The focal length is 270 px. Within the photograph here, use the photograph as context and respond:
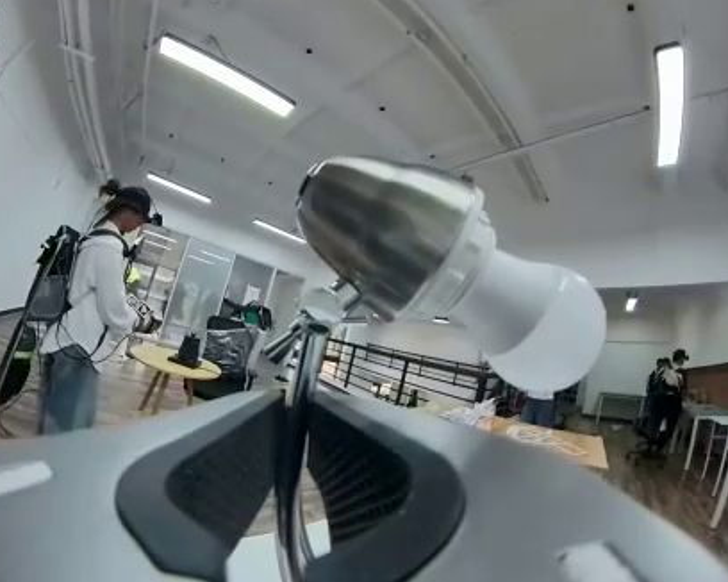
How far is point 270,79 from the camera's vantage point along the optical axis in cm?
234.4

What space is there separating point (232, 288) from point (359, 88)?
4.383 m

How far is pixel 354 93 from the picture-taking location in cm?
252.9

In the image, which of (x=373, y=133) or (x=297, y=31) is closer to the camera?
(x=297, y=31)

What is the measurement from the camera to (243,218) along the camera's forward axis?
5.330 m

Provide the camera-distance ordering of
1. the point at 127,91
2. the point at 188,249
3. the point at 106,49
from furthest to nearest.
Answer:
1. the point at 188,249
2. the point at 127,91
3. the point at 106,49

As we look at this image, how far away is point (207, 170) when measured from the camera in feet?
14.704

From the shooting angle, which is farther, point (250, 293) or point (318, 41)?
point (250, 293)

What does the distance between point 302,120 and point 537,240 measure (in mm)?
3560

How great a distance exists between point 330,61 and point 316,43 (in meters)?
0.241

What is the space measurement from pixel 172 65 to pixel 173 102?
0.778 metres

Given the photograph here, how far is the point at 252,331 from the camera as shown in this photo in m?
2.463

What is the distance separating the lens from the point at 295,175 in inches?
175.30

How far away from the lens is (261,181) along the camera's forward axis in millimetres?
4782

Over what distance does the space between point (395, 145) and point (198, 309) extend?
181.05 inches

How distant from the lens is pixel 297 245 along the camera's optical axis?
596.9 centimetres

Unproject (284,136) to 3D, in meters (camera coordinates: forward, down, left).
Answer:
(3.381, -2.246, 1.078)

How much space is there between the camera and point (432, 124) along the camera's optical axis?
2852 millimetres

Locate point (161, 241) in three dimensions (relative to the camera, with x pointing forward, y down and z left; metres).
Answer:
(4.323, -0.929, 4.022)

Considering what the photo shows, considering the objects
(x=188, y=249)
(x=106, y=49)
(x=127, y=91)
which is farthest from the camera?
(x=188, y=249)

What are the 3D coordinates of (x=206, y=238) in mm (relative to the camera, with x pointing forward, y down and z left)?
(4861, -1070, 3261)

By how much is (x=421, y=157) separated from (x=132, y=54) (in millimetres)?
4085

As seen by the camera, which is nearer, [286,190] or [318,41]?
[318,41]
